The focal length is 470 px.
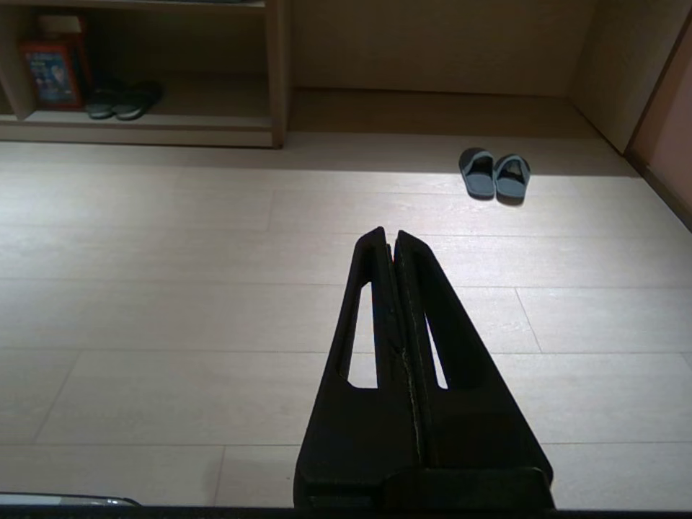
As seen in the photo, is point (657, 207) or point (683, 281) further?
point (657, 207)

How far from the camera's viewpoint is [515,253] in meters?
1.19

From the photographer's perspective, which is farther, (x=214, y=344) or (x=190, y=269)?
(x=190, y=269)

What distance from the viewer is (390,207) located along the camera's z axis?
4.349 ft

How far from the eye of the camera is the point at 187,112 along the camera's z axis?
61.99 inches

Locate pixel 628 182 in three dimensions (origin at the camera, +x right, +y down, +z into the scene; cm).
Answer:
(91.5, -25.1, 147.9)

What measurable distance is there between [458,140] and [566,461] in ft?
3.83

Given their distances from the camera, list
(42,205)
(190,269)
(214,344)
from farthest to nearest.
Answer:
(42,205)
(190,269)
(214,344)

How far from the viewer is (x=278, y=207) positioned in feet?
4.28

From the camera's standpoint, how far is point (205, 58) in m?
1.83

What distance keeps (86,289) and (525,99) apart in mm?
1795

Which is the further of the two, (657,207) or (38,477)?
(657,207)

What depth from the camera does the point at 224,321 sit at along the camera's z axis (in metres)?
0.98

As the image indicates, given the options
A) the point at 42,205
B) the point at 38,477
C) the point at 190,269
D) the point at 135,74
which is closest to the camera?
the point at 38,477

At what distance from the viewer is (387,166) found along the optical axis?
1.50 metres

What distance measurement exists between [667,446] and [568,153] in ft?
3.59

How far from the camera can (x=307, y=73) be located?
1.92 metres

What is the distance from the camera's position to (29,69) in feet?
4.86

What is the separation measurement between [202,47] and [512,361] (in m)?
1.62

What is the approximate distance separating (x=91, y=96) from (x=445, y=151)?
3.960 ft

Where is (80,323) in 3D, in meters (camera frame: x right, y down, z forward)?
(-0.545, 0.131, 0.961)

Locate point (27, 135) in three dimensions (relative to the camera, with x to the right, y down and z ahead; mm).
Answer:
(-1029, -399, 1511)

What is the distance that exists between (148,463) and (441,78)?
1.77 m
